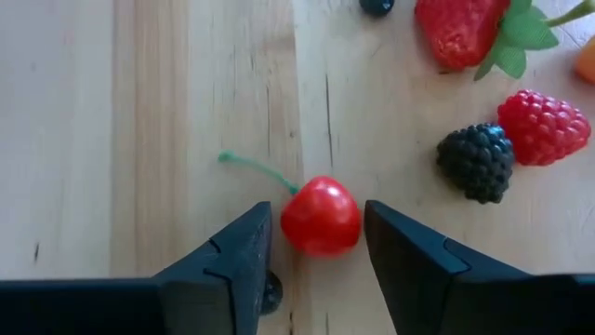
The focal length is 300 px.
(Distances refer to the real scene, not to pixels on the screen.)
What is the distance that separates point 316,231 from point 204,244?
0.037 m

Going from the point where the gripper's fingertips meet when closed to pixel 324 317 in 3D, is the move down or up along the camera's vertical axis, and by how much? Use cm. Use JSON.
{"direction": "down", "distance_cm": 3.4}

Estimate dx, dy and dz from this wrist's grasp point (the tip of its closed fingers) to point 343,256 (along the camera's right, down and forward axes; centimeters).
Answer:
(0.7, 1.3, -0.1)

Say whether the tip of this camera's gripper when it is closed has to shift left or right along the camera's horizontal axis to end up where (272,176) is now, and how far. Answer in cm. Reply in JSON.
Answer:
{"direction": "left", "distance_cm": 1.9}

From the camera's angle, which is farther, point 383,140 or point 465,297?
point 383,140

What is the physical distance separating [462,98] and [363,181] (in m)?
0.052

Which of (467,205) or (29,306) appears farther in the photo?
(467,205)

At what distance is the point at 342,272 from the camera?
107mm

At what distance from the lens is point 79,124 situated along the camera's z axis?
0.118 meters

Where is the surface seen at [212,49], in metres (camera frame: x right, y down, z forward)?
(-0.034, -0.047, 0.123)

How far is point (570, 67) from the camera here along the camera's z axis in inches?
4.75

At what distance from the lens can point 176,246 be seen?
10.9cm

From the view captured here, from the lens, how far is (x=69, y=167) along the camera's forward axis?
0.114 m

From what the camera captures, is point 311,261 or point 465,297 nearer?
point 465,297

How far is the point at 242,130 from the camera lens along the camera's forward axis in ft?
0.383

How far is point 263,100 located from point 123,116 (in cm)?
5.5

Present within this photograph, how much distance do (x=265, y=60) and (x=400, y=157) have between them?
0.213 ft

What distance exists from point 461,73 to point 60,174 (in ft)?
0.526

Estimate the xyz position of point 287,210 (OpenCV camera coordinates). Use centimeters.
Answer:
(-0.3, 1.5, 10.2)

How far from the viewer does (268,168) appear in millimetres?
114

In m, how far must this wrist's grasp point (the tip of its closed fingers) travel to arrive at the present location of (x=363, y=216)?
0.014

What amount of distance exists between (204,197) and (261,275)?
3.9 cm

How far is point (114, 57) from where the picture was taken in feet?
0.402

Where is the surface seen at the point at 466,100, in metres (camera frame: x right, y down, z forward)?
(0.067, -0.026, 0.118)

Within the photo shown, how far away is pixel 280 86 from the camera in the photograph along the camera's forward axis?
0.393 ft
